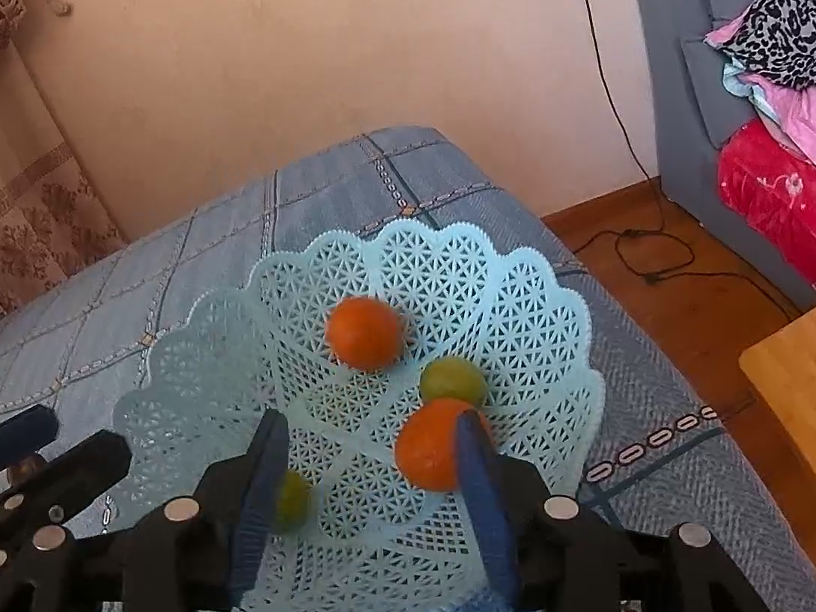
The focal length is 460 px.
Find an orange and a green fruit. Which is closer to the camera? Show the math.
Orange: pixel (361, 328), depth ≈ 23.2 cm
Green fruit: pixel (453, 375), depth ≈ 19.2 cm
Depths: 19.2 < 23.2
Answer: green fruit
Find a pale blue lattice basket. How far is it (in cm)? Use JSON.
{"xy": [382, 557], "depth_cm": 15.9}
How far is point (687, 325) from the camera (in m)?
0.985
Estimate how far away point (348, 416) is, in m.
0.225
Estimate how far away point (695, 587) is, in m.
0.049
